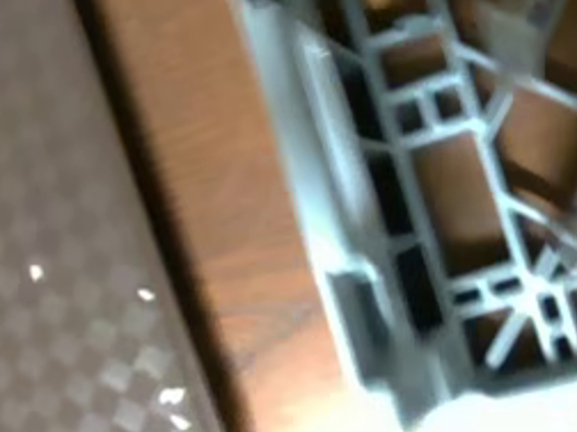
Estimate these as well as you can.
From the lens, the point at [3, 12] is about 31.3 centimeters away.
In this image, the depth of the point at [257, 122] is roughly 28.2 centimeters.
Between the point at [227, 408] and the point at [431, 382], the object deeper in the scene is the point at [227, 408].
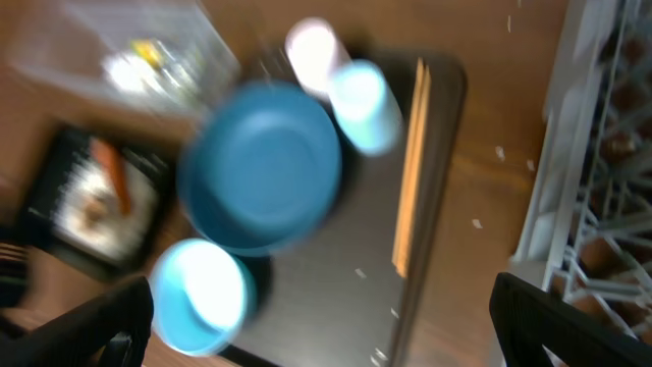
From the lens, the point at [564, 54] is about 33.6 centimeters away.
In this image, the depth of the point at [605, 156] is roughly 31.2 centimeters.
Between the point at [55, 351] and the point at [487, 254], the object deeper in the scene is the point at [487, 254].
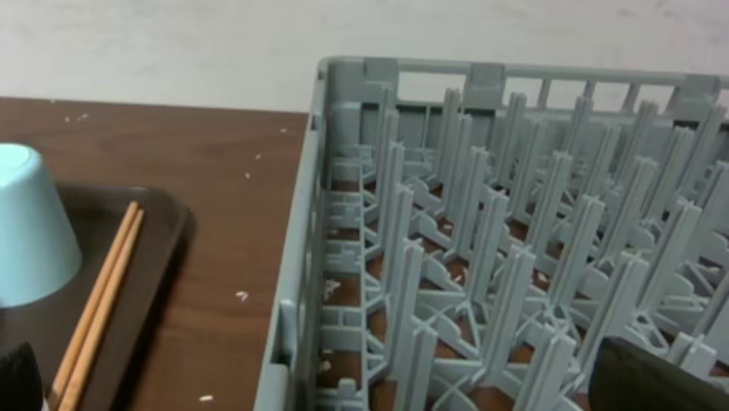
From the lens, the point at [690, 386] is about 7.4 centimeters away.
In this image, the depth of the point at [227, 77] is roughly 58.3 centimeters.
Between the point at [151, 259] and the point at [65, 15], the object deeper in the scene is the point at [65, 15].
